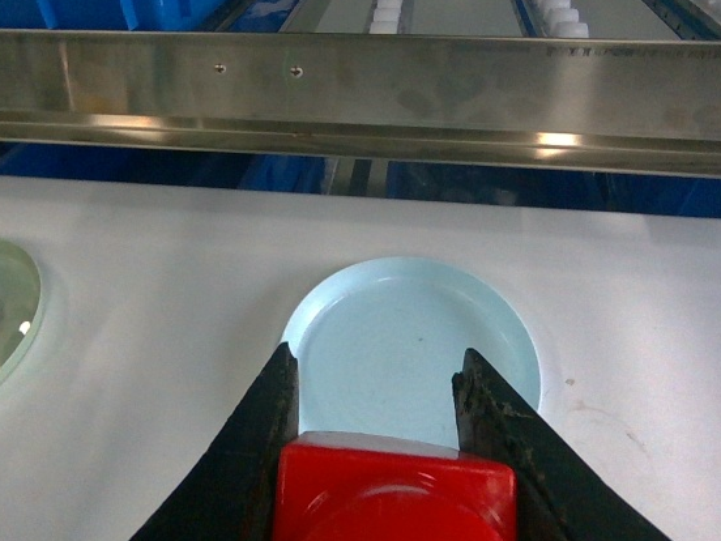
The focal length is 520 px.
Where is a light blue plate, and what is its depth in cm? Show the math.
Position in the image: (380, 336)
Endpoints: (282, 337), (537, 363)
Span in pixels = √((537 − 282)² + (363 − 337)²) = 256 px
Actual span ≈ 18.5 cm
Distance = focal length × actual span ÷ span in pixels = 520 × 18.5 ÷ 256 = 37.6 cm
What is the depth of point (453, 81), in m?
0.362
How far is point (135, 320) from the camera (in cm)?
42.9
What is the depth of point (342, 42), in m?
0.356
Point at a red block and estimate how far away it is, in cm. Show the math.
Position in the image: (352, 488)
Endpoints: (277, 489), (515, 489)
Span in pixels = 515 − 277 = 238 px
Actual span ≈ 3.3 cm
Distance = focal length × actual span ÷ span in pixels = 520 × 3.3 ÷ 238 = 7.2 cm
